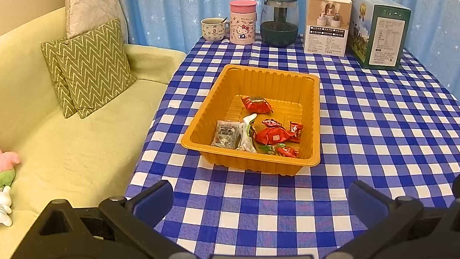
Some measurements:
Question: Determine the bigger item in real life: the pink cup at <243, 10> or the orange plastic tray at <293, 95>.
Answer: The orange plastic tray

Question: Toward which side of the frame must the green box at <379, 21> be moved to get to the pink cup? Say left or right.
Answer: Left

Question: Compared to the green box at <379, 21>, does the orange plastic tray at <293, 95> lie to the left or the right in this wrist-camera image?
Answer: Left

Question: Quick one: in the image, is the orange plastic tray at <293, 95> down or up from the white box at <327, 10>?
Answer: Down

Question: Measured from the camera's view, what's the offset of the orange plastic tray at <293, 95> from the small mug at <213, 26> in left/right, up/down and forward/back? A rough figure will do.
Answer: Right by 230 millimetres, down by 249 millimetres, back by 241 millimetres

Question: If the robot picked up the small mug, which horizontal direction would it need to carry it to reach the white box at <327, 10>?
Answer: Right

